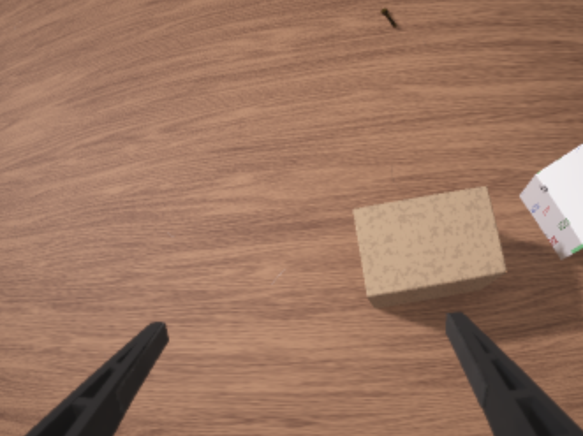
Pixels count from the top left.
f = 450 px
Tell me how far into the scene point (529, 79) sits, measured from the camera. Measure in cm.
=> About 33.2 centimeters
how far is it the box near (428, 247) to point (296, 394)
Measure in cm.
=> About 15.2 centimeters
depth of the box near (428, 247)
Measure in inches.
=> About 9.2 inches
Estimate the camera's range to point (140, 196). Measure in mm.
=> About 384 millimeters
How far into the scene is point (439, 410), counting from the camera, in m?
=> About 0.281 meters
